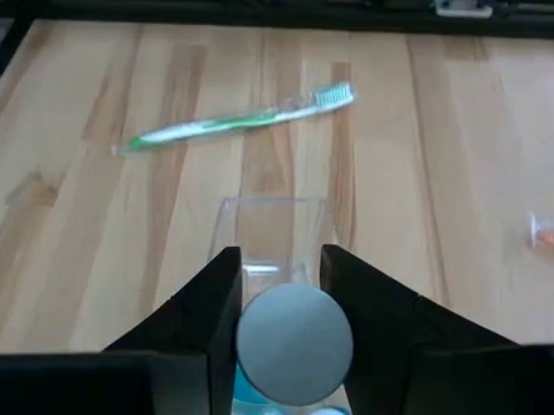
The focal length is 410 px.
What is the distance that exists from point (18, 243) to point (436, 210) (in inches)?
11.66

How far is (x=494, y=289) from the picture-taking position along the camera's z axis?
27.3 centimetres

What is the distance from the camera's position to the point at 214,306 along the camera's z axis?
0.237ft

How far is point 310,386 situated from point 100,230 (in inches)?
9.66

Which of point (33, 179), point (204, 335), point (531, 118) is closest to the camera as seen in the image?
point (204, 335)

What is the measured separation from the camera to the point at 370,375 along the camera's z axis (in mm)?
81

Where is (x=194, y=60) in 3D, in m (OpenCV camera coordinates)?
(-0.076, -0.135, 0.370)

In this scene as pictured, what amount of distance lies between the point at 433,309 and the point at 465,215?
248 millimetres

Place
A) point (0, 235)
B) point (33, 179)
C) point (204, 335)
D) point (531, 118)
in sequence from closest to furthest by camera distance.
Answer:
1. point (204, 335)
2. point (0, 235)
3. point (33, 179)
4. point (531, 118)

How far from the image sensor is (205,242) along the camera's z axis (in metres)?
0.281

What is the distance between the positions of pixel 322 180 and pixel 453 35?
0.213m

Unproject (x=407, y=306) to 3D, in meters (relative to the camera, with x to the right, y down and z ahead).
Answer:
(0.023, 0.018, 0.076)

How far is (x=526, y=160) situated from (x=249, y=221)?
0.714 feet

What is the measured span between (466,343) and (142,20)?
0.421 m

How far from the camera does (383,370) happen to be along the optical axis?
75 mm

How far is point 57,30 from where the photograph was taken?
38.7 centimetres

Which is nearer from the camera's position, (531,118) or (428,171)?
(428,171)

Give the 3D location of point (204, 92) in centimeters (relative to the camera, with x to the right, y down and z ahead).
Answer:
(-6.3, -10.0, 35.1)

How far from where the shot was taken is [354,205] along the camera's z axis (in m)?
0.300

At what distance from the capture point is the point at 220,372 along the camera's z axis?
0.068 m

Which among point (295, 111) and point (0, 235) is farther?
point (295, 111)

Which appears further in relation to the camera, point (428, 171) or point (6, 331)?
point (428, 171)

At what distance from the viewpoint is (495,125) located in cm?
34.2
